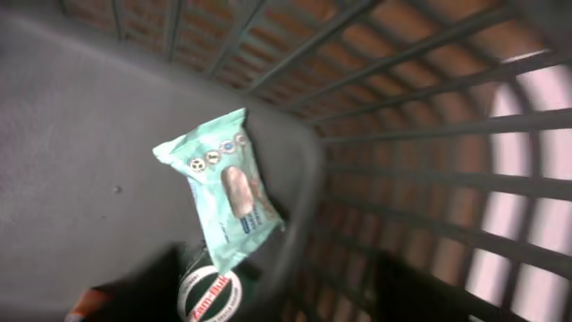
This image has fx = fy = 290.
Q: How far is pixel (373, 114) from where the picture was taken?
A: 21.2 cm
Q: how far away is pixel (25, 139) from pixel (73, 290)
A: 12.3 cm
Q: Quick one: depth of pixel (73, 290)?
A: 23.1 cm
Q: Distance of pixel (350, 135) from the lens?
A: 25.2 cm
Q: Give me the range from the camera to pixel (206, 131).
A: 26.3 cm
